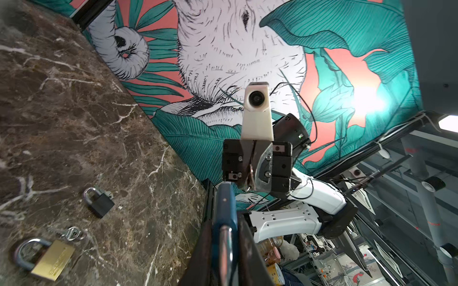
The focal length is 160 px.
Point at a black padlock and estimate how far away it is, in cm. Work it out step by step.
Position in the image: (102, 205)
Edges: (85, 189), (107, 211)
Size in the image = √((107 − 85)² + (211 − 189)²) = 31 px
True size ≈ 5.2 cm
Distance = focal length × true size ÷ size in the image = 160 × 5.2 ÷ 31 = 26.8 cm
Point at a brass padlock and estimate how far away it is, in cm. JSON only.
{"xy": [48, 268], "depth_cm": 18.8}
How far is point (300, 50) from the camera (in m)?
0.599
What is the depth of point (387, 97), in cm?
65.8
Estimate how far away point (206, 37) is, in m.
0.589
